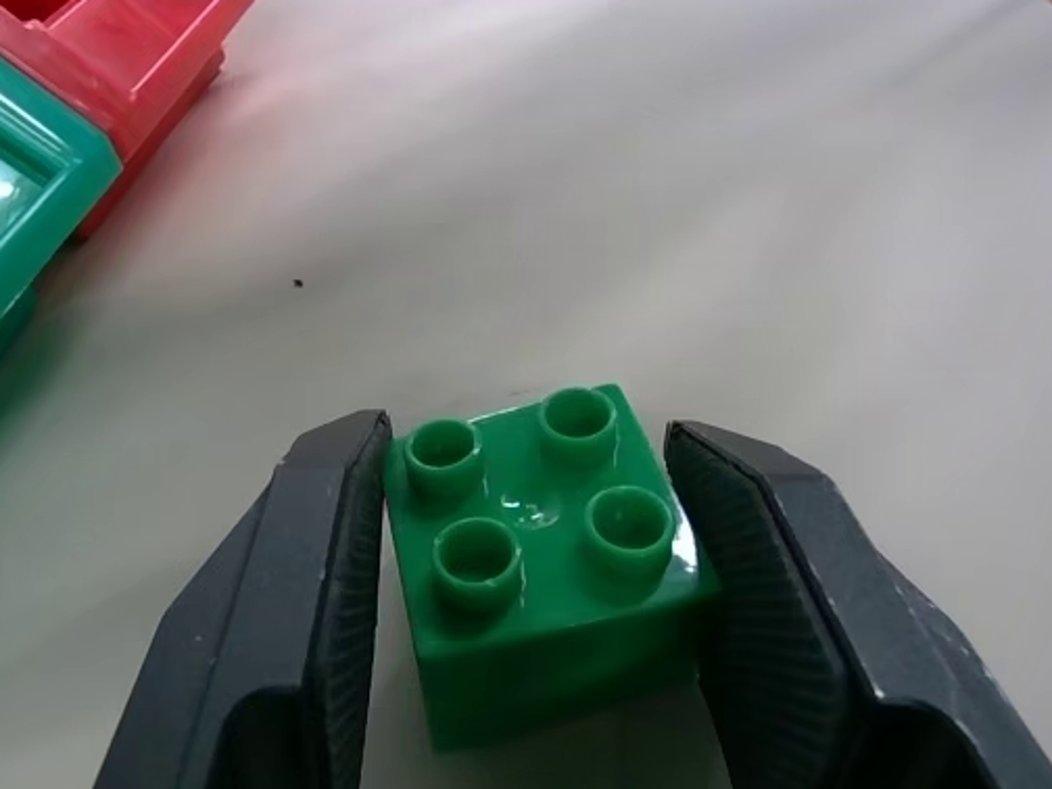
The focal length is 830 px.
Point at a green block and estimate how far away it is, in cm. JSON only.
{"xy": [539, 560], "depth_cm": 8.7}
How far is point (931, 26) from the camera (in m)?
0.21
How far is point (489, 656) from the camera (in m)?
0.08
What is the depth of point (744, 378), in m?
0.13
